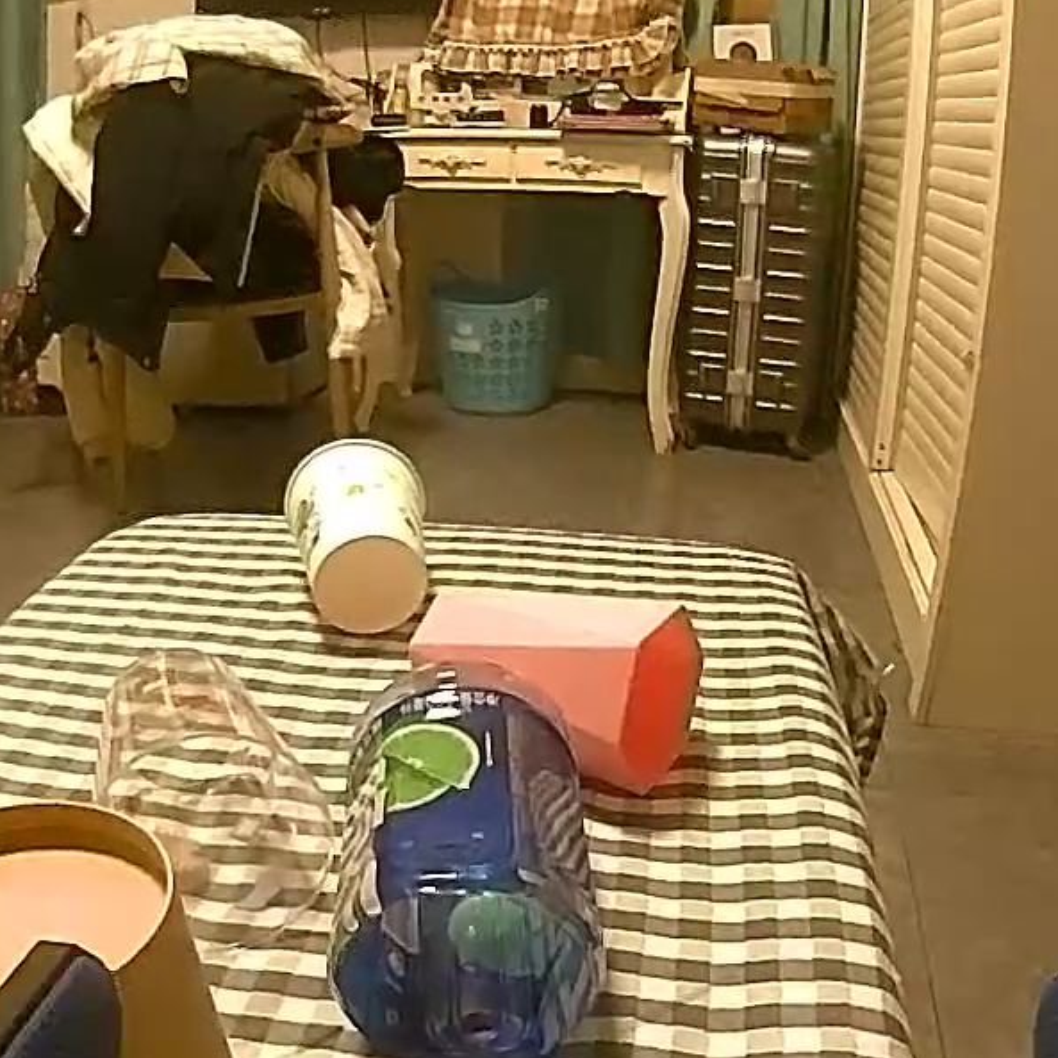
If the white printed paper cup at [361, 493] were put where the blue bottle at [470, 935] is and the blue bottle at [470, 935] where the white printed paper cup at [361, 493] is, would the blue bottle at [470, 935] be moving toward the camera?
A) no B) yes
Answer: A)
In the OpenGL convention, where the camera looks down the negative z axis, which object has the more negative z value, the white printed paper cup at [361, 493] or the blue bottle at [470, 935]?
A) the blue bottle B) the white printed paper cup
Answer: B)
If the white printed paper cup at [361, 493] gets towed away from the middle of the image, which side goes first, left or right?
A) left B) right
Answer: A)
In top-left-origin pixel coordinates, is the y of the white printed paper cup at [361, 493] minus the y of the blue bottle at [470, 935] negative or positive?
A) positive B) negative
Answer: B)
